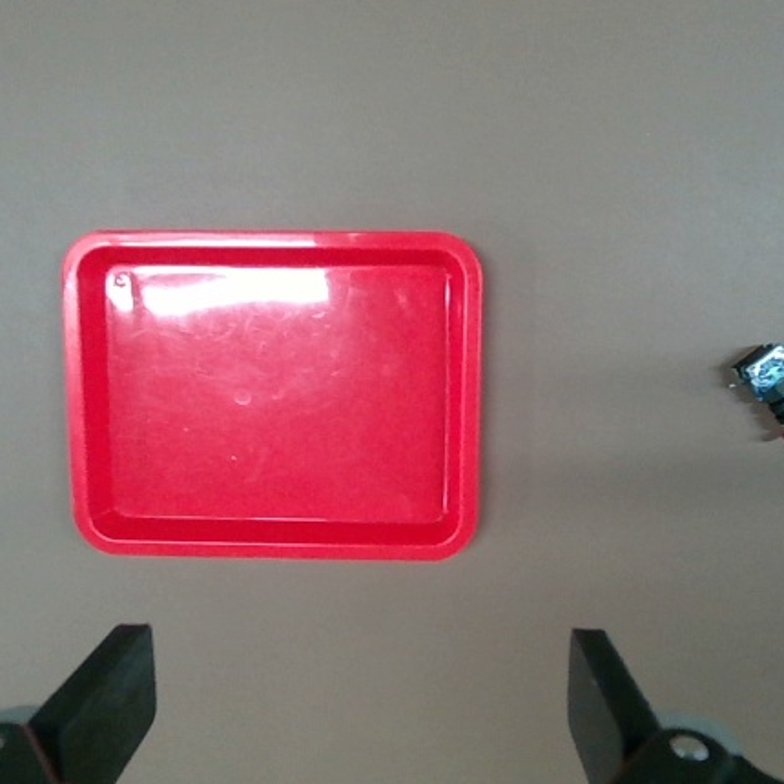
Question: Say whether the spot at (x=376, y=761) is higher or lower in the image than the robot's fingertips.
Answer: lower

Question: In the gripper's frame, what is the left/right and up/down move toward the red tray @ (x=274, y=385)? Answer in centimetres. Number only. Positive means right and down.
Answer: -10.1, -3.9

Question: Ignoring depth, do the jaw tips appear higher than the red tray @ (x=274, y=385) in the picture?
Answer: no

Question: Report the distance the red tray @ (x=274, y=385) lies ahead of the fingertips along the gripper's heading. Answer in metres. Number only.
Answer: 0.433

